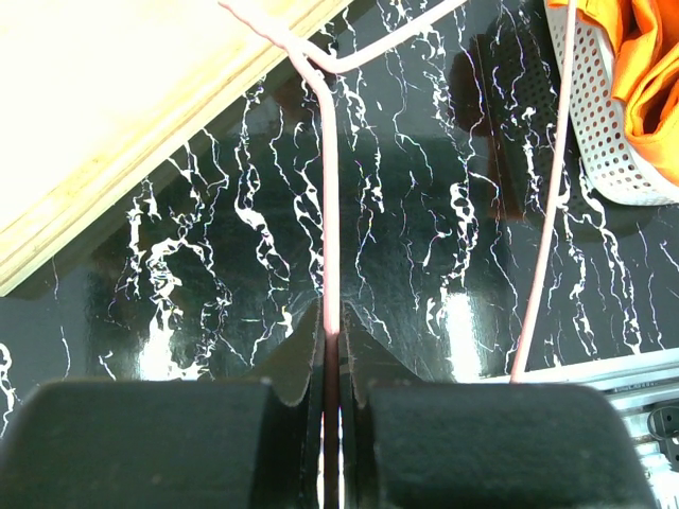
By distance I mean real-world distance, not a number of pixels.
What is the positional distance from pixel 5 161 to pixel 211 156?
0.165 meters

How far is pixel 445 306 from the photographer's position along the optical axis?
16.22 inches

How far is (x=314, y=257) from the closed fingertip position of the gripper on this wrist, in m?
0.243

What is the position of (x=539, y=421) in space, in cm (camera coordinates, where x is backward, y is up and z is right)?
(-3.2, -1.3, 1.6)

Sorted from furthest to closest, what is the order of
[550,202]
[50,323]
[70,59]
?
[550,202] > [70,59] > [50,323]

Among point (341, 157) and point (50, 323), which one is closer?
point (50, 323)

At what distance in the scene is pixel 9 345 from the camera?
0.323 metres

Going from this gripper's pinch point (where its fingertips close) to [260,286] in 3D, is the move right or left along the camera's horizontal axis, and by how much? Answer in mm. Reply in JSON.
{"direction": "left", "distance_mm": 71}

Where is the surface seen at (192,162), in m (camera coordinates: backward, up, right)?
(-0.380, 0.088, -0.137)

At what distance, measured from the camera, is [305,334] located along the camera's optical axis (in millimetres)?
107

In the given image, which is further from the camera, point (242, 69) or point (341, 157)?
point (341, 157)

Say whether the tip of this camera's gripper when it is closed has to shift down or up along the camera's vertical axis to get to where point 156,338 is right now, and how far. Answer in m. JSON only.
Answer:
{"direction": "down", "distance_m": 0.049}

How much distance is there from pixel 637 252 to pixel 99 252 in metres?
0.566

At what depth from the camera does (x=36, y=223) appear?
0.296 meters

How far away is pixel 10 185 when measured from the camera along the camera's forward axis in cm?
33.7

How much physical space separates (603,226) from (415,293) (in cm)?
24.9

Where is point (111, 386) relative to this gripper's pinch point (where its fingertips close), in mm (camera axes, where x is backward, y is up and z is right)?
(115, 9, -17)

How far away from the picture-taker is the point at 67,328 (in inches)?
13.16

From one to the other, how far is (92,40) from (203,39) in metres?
0.097

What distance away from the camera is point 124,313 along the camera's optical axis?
1.134 feet

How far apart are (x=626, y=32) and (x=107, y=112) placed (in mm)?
496

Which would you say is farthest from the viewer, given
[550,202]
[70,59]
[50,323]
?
[550,202]

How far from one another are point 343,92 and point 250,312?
0.242m

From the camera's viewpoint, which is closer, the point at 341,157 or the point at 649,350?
the point at 341,157

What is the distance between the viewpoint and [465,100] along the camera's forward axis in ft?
1.509

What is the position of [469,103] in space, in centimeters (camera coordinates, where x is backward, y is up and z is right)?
(-46.0, 17.3, 14.4)

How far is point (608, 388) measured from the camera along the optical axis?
43.8cm
